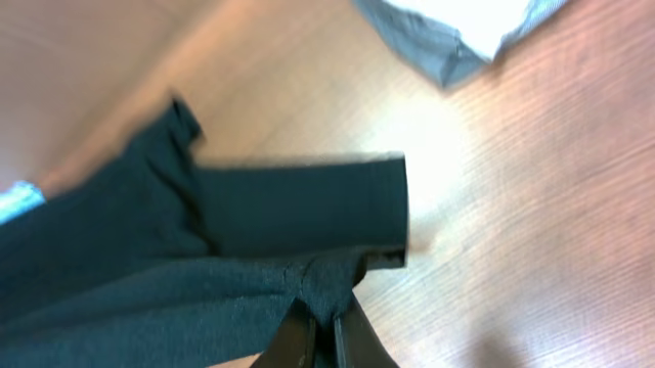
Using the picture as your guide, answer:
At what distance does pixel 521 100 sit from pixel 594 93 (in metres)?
0.071

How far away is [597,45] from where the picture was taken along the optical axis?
36.7cm

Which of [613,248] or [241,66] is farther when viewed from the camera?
[241,66]

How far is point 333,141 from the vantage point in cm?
47.3

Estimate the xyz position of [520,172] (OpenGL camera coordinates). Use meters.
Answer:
(0.229, 0.012, -0.385)

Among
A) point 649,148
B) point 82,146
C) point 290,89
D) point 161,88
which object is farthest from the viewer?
point 82,146

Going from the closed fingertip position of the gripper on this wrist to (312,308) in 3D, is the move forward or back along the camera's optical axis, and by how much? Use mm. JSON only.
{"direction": "back", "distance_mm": 18}

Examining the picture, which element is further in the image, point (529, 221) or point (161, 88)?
point (161, 88)

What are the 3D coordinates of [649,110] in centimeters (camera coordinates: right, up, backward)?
(34.1, 7.5, -34.6)

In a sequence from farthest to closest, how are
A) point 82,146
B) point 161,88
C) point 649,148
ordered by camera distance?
point 82,146
point 161,88
point 649,148

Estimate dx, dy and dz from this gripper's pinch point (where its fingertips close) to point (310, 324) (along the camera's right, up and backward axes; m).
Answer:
(-0.003, 0.005, 0.026)

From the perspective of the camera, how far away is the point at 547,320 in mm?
364

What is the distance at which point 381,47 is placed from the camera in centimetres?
45.8

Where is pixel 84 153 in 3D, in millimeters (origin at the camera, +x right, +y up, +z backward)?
(-489, 59, -670)

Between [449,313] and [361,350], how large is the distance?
15.49 inches

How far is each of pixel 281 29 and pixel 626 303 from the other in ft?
1.830

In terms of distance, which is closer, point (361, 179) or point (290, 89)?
point (361, 179)

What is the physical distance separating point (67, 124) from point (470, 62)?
2.394 feet

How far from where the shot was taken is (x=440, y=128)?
0.421m

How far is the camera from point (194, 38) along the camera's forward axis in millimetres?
585

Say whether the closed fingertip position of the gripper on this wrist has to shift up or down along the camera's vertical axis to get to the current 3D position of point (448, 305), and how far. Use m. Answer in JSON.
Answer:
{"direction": "down", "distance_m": 0.114}

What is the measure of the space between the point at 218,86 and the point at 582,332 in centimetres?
59.5

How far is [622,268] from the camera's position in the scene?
34.4cm

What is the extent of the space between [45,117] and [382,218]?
64.3cm

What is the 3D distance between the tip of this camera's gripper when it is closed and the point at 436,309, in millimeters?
362

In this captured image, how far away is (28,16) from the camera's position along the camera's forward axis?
46.2cm

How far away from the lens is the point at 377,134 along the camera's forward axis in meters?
0.451
